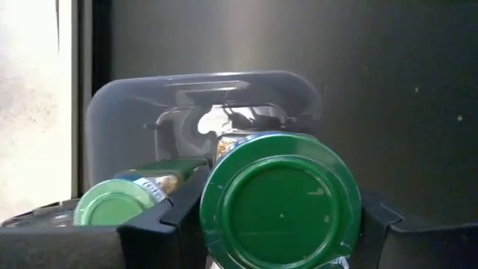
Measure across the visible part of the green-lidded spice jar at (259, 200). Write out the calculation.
True span ≈ 4.3 cm
Opposite edges: (201, 200), (361, 200)
Span in the image = 361 − 201 = 160 px
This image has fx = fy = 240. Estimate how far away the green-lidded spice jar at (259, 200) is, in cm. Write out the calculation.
Depth = focal length × true span / span in the image = 240 × 4.3 / 160 = 6.5 cm
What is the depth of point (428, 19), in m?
0.206
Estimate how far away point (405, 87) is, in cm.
20.9
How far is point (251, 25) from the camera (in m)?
0.219
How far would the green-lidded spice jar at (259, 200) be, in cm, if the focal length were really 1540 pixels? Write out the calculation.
Depth = focal length × true span / span in the image = 1540 × 4.3 / 160 = 41.4 cm
